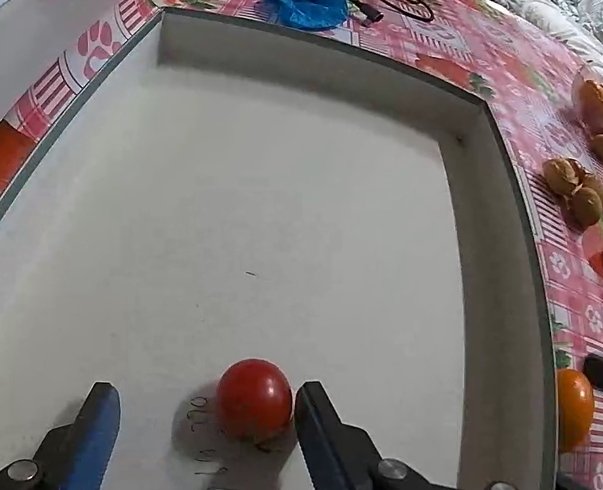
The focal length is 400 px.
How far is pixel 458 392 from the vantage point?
0.144 m

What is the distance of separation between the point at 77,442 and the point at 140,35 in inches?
7.81

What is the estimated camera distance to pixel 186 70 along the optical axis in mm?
219

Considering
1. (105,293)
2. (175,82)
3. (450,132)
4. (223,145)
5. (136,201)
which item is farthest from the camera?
(450,132)

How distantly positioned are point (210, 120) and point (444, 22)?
0.365 m

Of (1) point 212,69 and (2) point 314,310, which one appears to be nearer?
(2) point 314,310

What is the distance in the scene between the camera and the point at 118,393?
0.366ft

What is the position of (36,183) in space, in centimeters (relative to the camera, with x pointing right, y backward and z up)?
(-9.7, -12.6, 2.6)

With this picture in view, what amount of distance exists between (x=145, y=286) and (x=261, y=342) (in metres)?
0.046

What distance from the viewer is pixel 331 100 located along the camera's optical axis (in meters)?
0.231

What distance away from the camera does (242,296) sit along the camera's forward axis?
0.144m

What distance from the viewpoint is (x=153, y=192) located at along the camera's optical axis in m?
0.161

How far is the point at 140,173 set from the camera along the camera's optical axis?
0.544ft

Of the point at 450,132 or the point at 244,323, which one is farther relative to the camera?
the point at 450,132

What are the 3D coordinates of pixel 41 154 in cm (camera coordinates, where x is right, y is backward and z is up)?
(-9.4, -12.4, 3.7)

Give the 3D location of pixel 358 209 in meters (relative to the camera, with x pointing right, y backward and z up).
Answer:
(0.027, -0.183, 0.016)

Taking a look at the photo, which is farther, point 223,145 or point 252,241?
point 223,145

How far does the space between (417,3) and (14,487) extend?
548mm

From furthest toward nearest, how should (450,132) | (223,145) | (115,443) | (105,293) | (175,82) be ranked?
(450,132)
(175,82)
(223,145)
(105,293)
(115,443)

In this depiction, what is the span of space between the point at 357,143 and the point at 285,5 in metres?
0.162

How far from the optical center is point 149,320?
129mm

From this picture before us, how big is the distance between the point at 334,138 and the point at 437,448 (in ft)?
0.509

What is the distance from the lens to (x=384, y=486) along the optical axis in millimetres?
72
